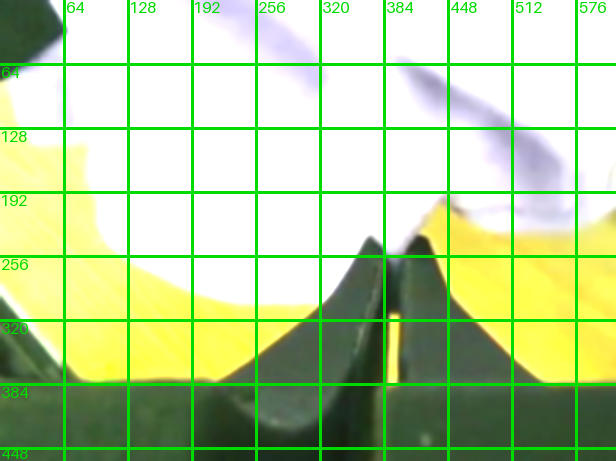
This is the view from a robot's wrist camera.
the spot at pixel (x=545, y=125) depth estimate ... 14.3 centimeters
